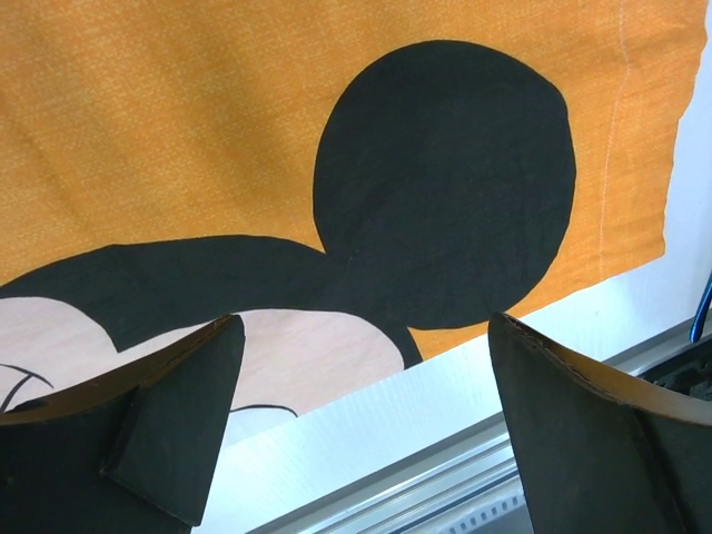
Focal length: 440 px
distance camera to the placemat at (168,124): 0.16 metres
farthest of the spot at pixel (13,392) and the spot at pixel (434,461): the spot at pixel (434,461)
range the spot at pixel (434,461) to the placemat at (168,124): 0.30 metres
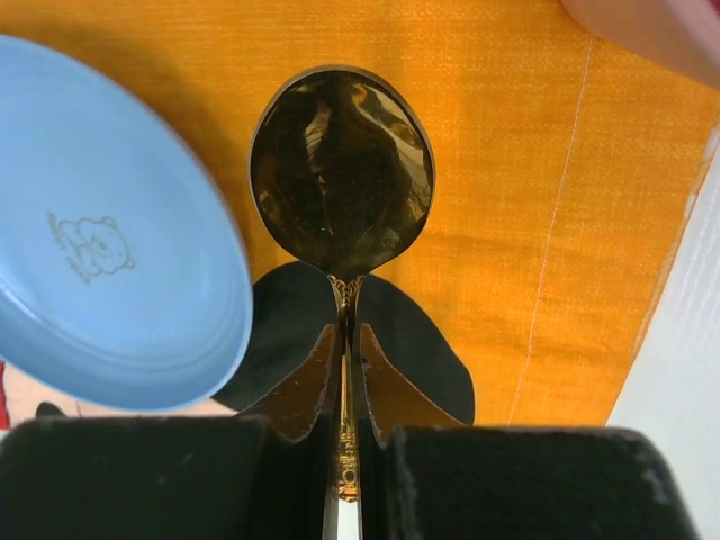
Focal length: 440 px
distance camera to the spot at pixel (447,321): 0.21 metres
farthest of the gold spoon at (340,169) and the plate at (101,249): the plate
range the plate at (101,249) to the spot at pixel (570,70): 0.24 metres
